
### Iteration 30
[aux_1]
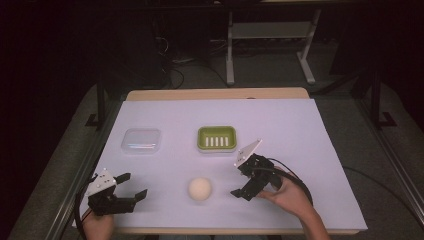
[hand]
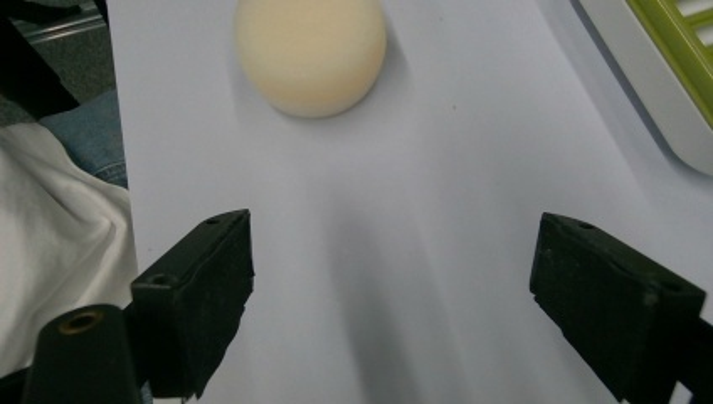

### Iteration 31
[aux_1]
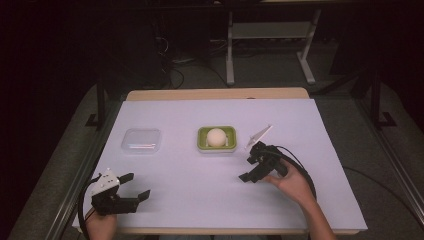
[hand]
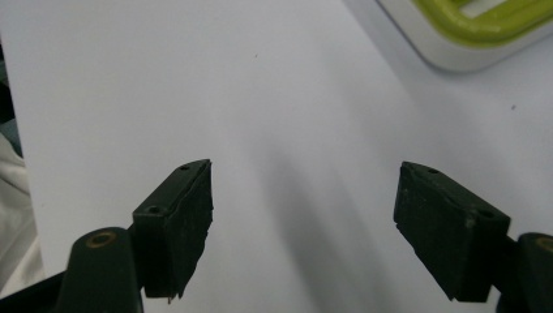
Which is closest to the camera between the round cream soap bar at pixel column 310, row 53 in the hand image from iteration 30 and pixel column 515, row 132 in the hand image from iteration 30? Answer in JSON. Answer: {"value": "round cream soap bar at pixel column 310, row 53 in the hand image from iteration 30"}
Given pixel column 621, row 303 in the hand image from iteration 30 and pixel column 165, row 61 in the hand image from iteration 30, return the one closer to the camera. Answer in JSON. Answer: {"value": "pixel column 621, row 303 in the hand image from iteration 30"}
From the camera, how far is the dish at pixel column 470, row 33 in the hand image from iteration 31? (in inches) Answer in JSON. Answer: {"value_in": 4.6}
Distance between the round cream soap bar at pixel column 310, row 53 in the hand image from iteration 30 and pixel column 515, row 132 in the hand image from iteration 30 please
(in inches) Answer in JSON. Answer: {"value_in": 3.9}
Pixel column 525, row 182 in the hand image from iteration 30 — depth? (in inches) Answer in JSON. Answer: {"value_in": 6.3}
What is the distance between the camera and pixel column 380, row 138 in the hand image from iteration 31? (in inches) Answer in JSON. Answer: {"value_in": 5.6}
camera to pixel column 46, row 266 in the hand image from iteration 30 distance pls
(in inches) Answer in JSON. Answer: {"value_in": 8.9}
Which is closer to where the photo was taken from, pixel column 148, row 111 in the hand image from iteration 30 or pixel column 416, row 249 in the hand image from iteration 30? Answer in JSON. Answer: {"value": "pixel column 416, row 249 in the hand image from iteration 30"}
